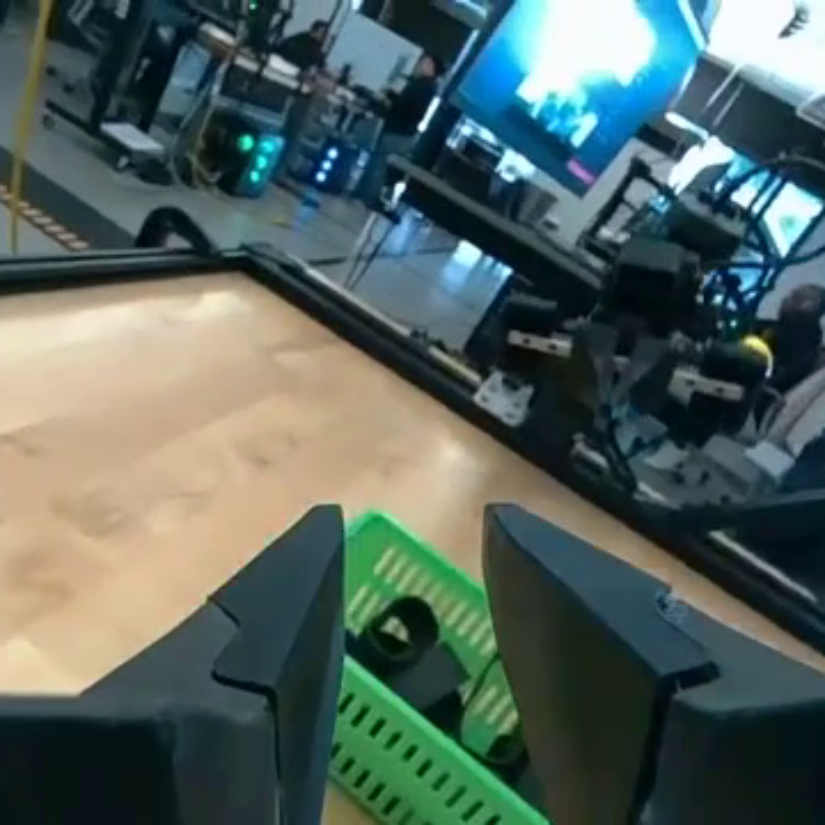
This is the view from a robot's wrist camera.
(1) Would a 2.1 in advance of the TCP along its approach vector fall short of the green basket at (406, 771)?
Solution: Yes.
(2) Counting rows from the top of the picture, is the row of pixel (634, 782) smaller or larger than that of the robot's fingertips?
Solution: Larger.
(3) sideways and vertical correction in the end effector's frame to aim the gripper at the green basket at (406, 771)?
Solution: 0.5 in right; 5.9 in down.
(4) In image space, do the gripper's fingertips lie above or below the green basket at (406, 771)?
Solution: Above.
